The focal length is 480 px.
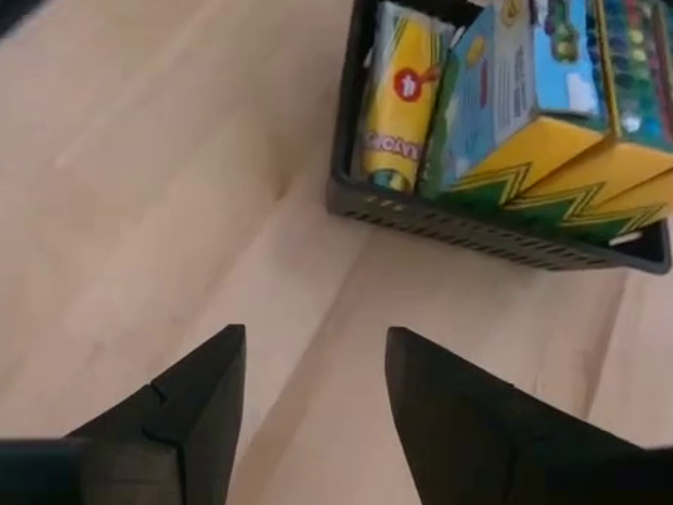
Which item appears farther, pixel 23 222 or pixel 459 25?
pixel 459 25

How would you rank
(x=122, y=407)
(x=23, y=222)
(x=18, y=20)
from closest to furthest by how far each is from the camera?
(x=122, y=407)
(x=23, y=222)
(x=18, y=20)

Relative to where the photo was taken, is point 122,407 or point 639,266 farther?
point 639,266

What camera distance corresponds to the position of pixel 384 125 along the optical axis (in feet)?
0.705

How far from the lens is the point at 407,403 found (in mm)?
95

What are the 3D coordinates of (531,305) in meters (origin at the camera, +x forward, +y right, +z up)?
(0.261, 0.100, -0.027)

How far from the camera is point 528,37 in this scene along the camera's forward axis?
0.174 meters

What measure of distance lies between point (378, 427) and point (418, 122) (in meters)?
0.136

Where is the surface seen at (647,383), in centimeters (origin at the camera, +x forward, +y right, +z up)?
(26.9, 16.1, -6.9)

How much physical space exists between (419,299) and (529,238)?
0.056m

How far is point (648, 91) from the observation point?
0.176 metres

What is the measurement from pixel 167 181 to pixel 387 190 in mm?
99

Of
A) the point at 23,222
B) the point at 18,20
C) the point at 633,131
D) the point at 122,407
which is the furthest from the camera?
the point at 18,20

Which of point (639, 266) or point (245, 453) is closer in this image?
point (245, 453)

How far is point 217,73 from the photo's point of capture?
0.798ft

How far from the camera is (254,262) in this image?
0.217 metres

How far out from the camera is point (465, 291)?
0.820 ft

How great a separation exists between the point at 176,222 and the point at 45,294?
0.203 feet

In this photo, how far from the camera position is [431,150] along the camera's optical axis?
0.730ft

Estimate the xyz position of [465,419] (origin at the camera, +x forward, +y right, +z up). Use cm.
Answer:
(7.4, 1.9, -2.5)

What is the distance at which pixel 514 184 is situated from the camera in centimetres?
19.6

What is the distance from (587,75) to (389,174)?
0.253 feet

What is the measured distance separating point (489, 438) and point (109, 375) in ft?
0.527
